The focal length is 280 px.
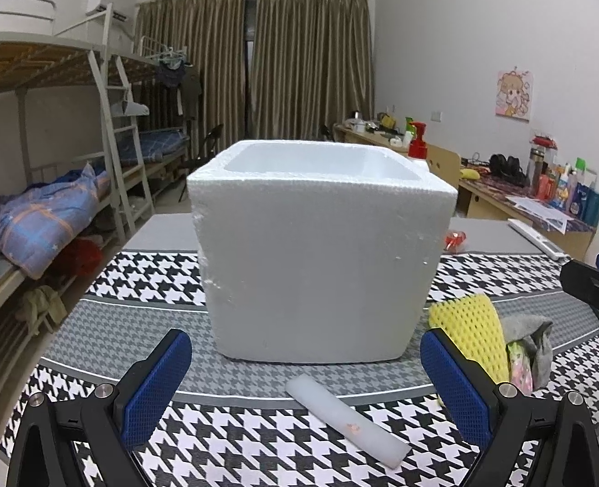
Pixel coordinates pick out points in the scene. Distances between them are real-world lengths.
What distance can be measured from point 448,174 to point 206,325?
1157mm

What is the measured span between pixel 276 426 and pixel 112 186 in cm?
199.9

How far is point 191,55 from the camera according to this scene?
2.937 m

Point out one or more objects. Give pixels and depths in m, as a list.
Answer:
- white foam box (317,260): 0.179 m
- white foam roll (346,420): 0.172 m

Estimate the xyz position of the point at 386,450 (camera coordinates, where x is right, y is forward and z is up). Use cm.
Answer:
(5.9, 14.7, -14.1)

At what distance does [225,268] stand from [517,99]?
1.785 m

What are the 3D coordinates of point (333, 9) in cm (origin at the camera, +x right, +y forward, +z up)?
(43.9, 279.2, 316.3)

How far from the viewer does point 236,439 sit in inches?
6.39

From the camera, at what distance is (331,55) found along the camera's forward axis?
10.261 ft

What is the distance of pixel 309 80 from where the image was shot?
129.20 inches

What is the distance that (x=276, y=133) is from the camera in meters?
3.557

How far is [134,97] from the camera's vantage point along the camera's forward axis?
3.078m

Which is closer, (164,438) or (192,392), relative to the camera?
(164,438)

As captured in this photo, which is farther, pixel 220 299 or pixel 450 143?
pixel 450 143

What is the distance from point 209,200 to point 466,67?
2.208m

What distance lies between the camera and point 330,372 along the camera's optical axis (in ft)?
0.736

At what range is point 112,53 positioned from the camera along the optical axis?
4.183ft

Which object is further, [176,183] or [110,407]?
[176,183]
